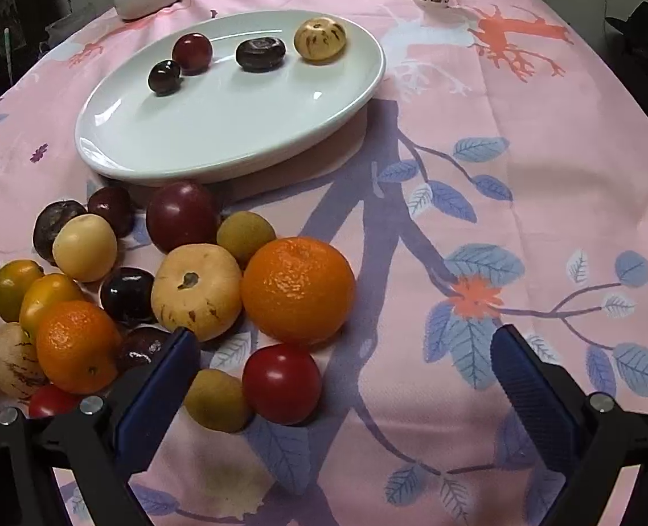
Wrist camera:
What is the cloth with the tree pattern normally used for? Covering a table
Check the photo: how much farther is the point at (382, 272) than the point at (163, 393)? Use a full sentence. Relative to the point at (163, 393), the point at (382, 272) is further back by 8.6 centimetres.
how much farther is the point at (230, 436) compared to the point at (534, 408)
Use a full sentence. The extra depth of the point at (230, 436) over the point at (534, 408) is 5.7 centimetres.
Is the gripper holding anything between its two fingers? No, the space between the fingers is empty.
How far is the point at (545, 261) from me, looking through this camera? Tell me briefly. The depth of the point at (545, 261) is 16.1 centimetres.
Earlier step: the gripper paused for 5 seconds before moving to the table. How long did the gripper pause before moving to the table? 5 seconds
Of the two, the red fruit near (282, 383) and the white plate near (216, 131), which is closest to the camera? Use a full sentence. Of the two, the red fruit near (282, 383) and the white plate near (216, 131), the one nearest the camera is the red fruit.
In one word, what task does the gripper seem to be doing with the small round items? Sorting
